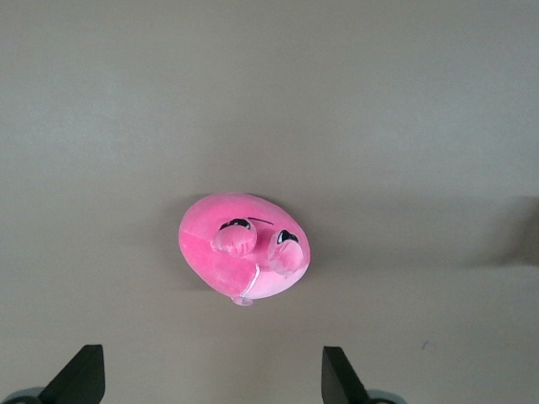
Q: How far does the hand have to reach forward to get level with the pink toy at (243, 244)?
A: 0.26 m
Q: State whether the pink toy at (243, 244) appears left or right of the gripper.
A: right
